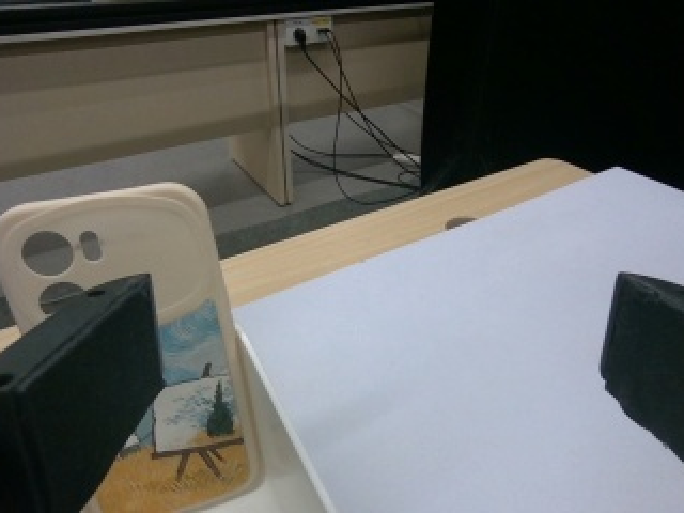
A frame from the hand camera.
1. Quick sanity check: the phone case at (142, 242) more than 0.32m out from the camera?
No
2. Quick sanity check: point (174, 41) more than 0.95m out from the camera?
Yes
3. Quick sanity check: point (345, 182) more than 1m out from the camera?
Yes
